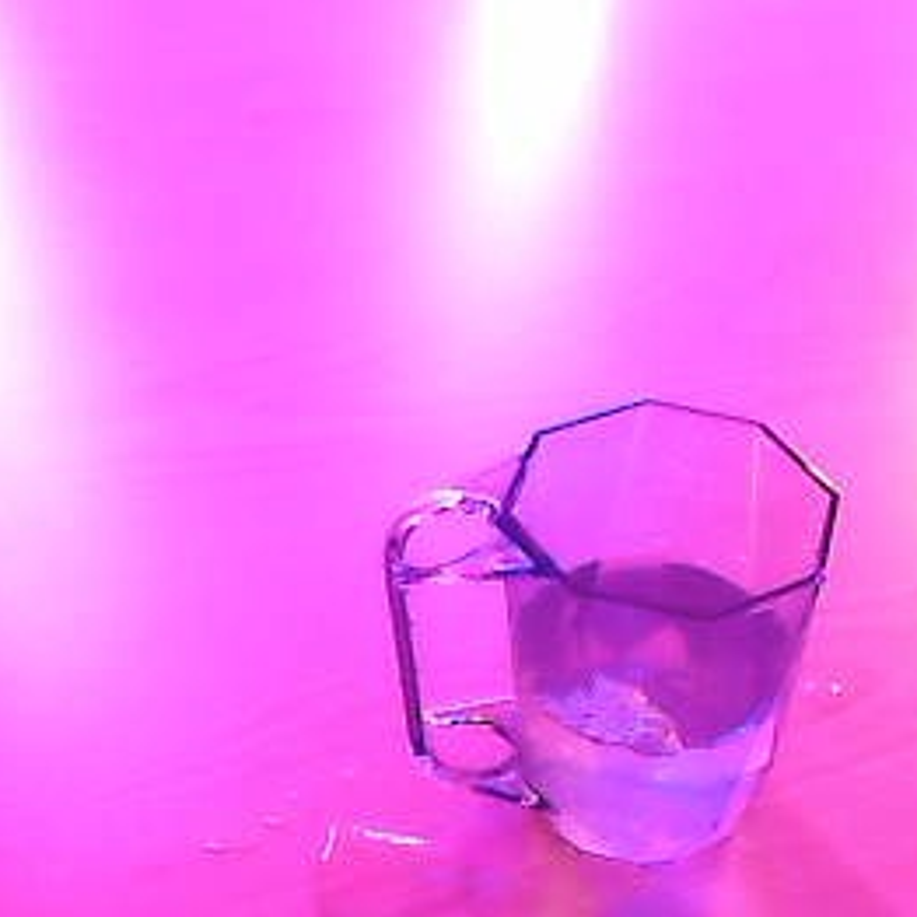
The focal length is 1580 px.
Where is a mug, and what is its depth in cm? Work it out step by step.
Location: (652, 540)
Endpoints: (535, 807), (651, 400)
Size in the image = √((651 − 535)² + (807 − 400)²) = 423 px
Physical size ≈ 11.1 cm
Depth = focal length × physical size / size in the image = 1580 × 11.1 / 423 = 41.5 cm
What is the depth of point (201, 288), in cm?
60.2
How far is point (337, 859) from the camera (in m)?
0.42
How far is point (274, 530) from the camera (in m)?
0.51
